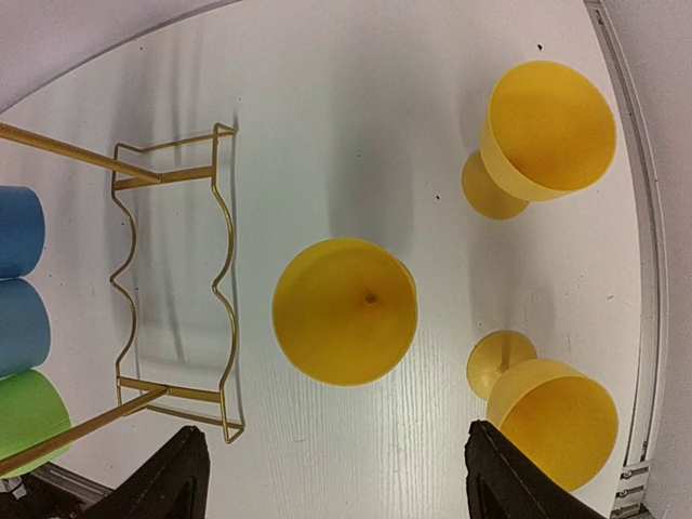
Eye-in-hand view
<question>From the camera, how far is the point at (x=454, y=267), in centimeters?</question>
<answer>about 35.0 centimeters</answer>
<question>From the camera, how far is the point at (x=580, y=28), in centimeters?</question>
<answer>about 31.8 centimeters</answer>
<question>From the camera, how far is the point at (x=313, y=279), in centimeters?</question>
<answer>about 23.5 centimeters</answer>
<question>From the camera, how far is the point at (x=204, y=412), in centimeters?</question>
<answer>about 40.2 centimeters</answer>
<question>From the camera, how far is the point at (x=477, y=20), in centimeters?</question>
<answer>about 34.5 centimeters</answer>
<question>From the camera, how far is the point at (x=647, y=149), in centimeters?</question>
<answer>about 31.0 centimeters</answer>
